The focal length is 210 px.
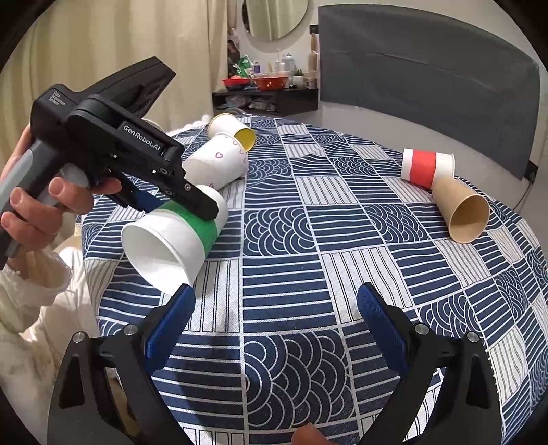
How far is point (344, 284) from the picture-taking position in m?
0.169

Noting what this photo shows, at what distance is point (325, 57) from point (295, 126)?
749mm

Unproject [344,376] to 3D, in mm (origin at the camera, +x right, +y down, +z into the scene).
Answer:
(49, 100, 111)

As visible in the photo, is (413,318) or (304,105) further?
(304,105)

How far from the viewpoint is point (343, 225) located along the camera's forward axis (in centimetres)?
22.5

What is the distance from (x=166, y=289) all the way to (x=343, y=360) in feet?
0.507

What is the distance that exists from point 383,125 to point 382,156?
66.5 cm

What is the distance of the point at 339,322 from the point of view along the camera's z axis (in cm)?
14.3

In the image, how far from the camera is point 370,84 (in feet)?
2.497

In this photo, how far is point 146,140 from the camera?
0.100 meters

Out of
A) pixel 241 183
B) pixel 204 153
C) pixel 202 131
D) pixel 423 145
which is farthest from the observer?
pixel 423 145

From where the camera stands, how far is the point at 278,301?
161 millimetres

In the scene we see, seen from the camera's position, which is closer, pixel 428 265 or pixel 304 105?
pixel 428 265

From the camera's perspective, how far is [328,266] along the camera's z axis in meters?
0.184

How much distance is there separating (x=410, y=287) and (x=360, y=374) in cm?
9.5

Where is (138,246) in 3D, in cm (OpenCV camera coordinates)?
(-11.5, 1.6, 15.6)

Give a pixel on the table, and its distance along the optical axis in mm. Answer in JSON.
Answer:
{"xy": [343, 240], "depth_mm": 209}

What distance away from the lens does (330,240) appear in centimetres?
21.0
